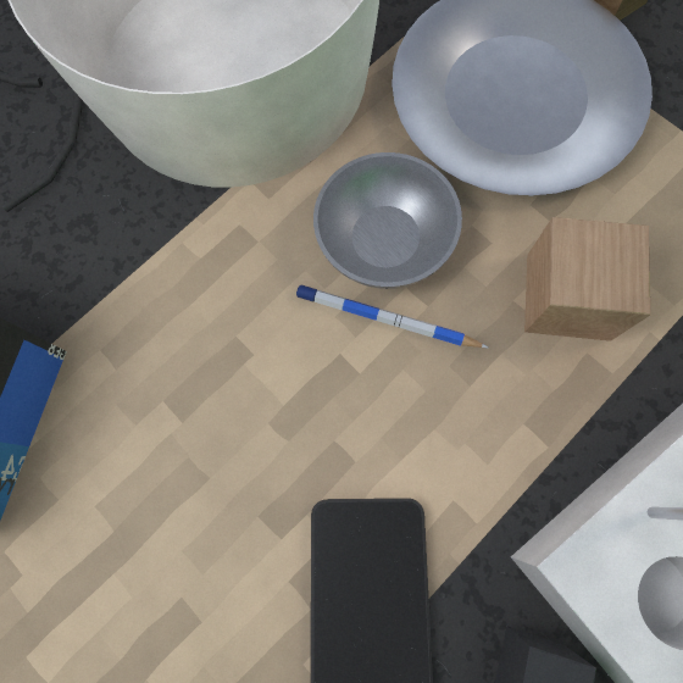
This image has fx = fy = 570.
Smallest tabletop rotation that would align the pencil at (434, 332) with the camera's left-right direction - 18 degrees
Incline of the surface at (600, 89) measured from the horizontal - 24 degrees
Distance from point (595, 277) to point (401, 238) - 13cm
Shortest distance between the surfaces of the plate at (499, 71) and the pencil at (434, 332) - 10cm
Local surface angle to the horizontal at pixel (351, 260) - 39 degrees
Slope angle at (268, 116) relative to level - 85 degrees
